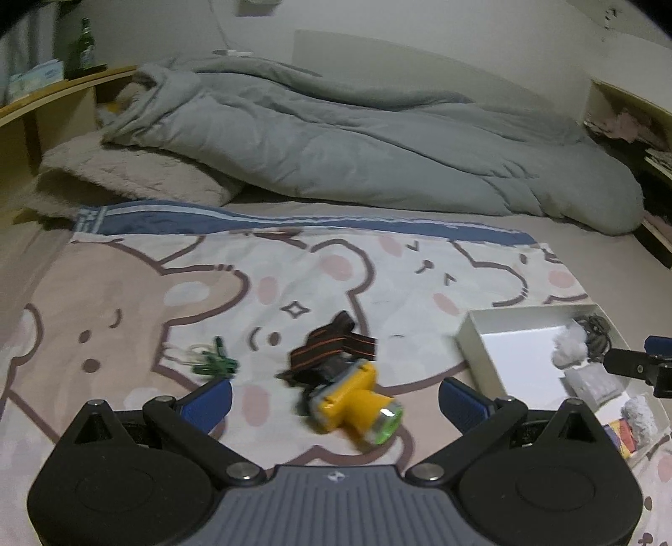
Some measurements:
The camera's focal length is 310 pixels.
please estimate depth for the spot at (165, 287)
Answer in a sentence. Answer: The camera is separated from the spot at (165, 287) by 40.0 cm.
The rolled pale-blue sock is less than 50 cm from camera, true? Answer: I can't see the rolled pale-blue sock here.
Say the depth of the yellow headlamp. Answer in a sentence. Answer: In this image, the depth of the yellow headlamp is roughly 28.7 cm.
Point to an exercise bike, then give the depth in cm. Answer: I can't spot any exercise bike.
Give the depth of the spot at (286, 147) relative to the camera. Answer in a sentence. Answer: Measured from the camera, the spot at (286, 147) is 58.1 cm away.
